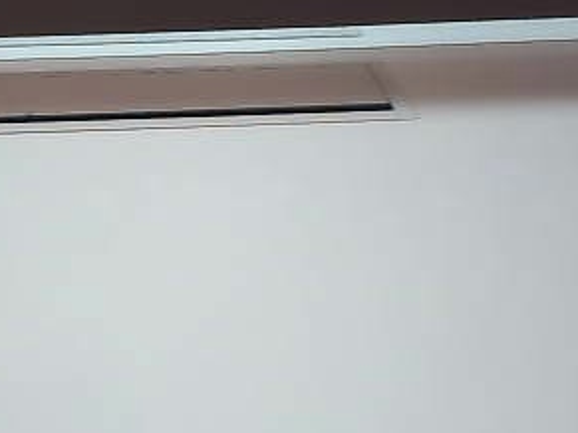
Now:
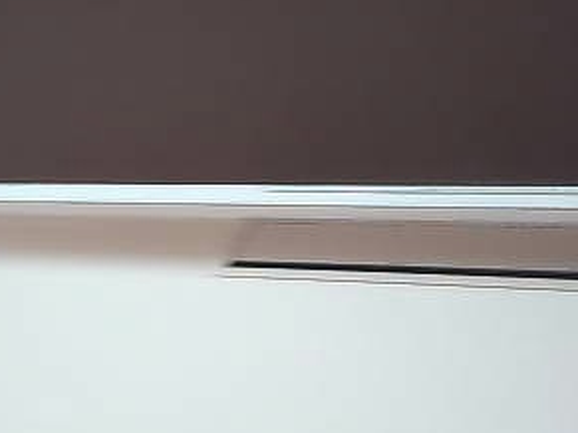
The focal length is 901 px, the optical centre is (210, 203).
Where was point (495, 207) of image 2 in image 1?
[126, 54]
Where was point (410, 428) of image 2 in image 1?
[24, 268]
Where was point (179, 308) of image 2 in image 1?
out of view
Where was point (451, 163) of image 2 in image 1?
[78, 9]
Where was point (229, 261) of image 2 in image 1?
out of view
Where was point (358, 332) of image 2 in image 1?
out of view
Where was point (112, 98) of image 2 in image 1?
out of view
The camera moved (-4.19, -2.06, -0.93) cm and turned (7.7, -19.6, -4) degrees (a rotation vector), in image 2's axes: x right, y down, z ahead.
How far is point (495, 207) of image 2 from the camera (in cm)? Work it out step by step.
In image 1: (126, 54)
Lens distortion: small
With the camera's turn undone = (126, 54) rotated by (-7.7, 19.6, 4) degrees = (445, 180)
Parallax in x = 445 - 495 = -50 px
Pixels from centre = 445 - 210 = 235 px
Depth = (focal length * move right - pixels from centre * move ahead) / parallax = (901 * (-4.19) - 235 * (-0.93)) / (-50) = (-3775.19 - (-218.55)) / (-50) = -3556.64 / (-50) = 71.1 cm
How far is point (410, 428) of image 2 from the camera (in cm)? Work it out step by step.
In image 1: (24, 268)
Lens distortion: small
With the camera's turn undone = (24, 268) rotated by (-7.7, 19.6, 4) degrees = (327, 389)
Parallax in x = 327 - 410 = -83 px
Pixels from centre = 327 - 210 = 117 px
Depth = (focal length * move right - pixels from centre * move ahead) / parallax = (901 * (-4.19) - 117 * (-0.93)) / (-83) = (-3775.19 - (-108.81)) / (-83) = -3666.38 / (-83) = 44.2 cm
